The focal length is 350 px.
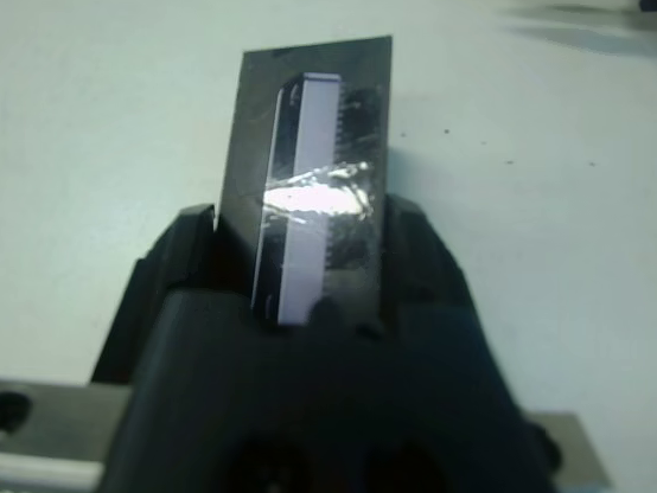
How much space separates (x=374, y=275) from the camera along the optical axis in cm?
9.0

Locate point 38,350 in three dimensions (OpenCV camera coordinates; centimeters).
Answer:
(-11.6, 4.2, 13.1)

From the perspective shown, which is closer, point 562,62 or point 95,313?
point 95,313

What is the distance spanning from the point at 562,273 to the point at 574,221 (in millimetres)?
25

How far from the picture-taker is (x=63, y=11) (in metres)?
0.20

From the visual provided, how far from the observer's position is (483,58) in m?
0.18

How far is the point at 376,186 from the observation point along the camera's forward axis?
0.10 m

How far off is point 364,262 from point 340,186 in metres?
0.02

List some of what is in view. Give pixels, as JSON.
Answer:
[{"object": "lid", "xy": [316, 140]}]

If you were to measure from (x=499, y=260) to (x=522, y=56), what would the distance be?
4.50 inches

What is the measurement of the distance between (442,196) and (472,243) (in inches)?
0.95

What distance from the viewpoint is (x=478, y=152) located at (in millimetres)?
166

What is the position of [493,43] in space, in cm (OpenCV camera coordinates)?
(8.7, -10.7, 18.9)

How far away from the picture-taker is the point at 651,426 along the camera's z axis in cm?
13.0

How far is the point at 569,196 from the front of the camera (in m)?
0.16

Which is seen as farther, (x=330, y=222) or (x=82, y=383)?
(x=82, y=383)

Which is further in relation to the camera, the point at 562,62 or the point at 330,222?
the point at 562,62

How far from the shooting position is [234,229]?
9.8 centimetres
